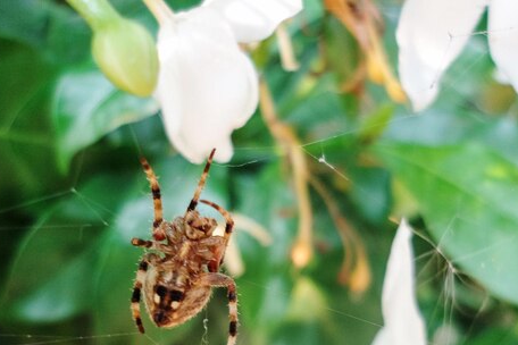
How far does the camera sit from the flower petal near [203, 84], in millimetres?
~123 millimetres
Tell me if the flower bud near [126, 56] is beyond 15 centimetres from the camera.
no
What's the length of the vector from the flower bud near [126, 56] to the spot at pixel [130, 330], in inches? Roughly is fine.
~2 inches
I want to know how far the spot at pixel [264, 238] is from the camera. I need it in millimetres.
~163 millimetres
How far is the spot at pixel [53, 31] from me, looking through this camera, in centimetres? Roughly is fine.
~15 centimetres
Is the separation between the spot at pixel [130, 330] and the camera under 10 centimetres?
no
